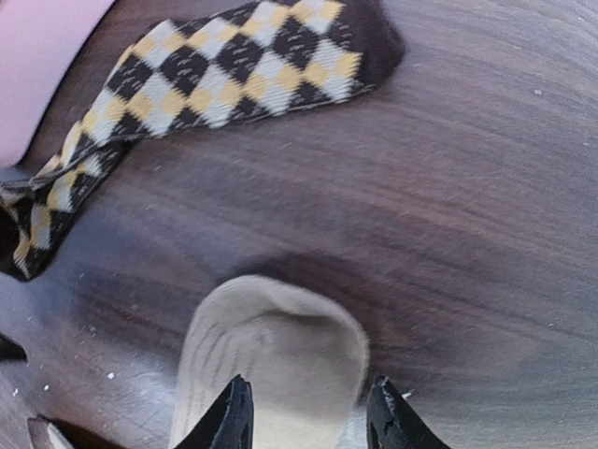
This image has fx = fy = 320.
**How far away does the surface at x=274, y=253 sit from the point where this was shot? Reply in plain English.**
It's about 13.2 centimetres away.

**Estimate, in the real 3D scene, the distance from the surface at x=484, y=370 to the surface at x=217, y=94. Reply in plain English.**
My estimate is 17.6 centimetres.

**Need the closer of the surface at x=227, y=433 and the surface at x=333, y=205 to the camera. Reply in plain English.**
That's the surface at x=227, y=433.

**What depth does the camera see the surface at x=217, y=94 at? Reply in plain English.**
Around 13.9 centimetres.

